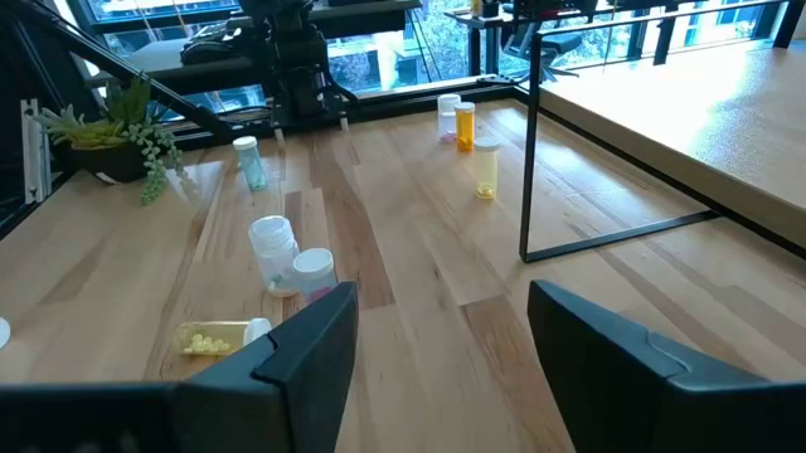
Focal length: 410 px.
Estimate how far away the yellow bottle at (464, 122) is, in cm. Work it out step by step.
Physical size ≈ 6.4 cm
Opposite edges: (464, 102), (464, 151)
Size in the image = 151 − 102 = 49 px
Depth = focal length × physical size / size in the image = 410 × 6.4 / 49 = 53.6 cm
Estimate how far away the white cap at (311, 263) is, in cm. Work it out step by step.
Physical size ≈ 2.5 cm
Opposite edges: (293, 268), (331, 259)
Size in the image = √((331 − 293)² + (268 − 259)²) = 39 px
Depth = focal length × physical size / size in the image = 410 × 2.5 / 39 = 26.3 cm
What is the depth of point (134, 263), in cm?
39.4
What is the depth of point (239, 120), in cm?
67.9
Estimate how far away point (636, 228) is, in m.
0.377
